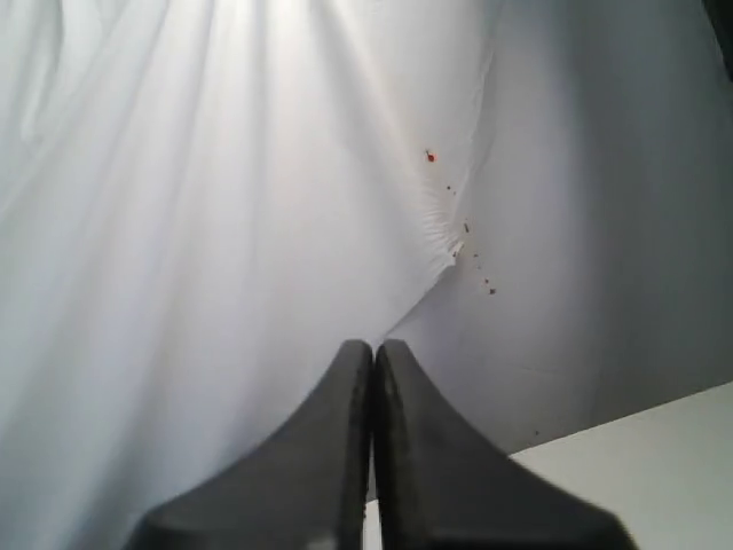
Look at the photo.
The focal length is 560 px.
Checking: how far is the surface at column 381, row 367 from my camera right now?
10.4 centimetres
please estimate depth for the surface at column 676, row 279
99.7 centimetres
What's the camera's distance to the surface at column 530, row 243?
102.5 centimetres
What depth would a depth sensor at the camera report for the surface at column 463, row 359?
103.0 centimetres
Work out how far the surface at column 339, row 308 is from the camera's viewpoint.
101.7 centimetres
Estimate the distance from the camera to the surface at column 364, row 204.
100.9 centimetres
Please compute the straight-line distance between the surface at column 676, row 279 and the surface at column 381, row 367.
104.4 centimetres
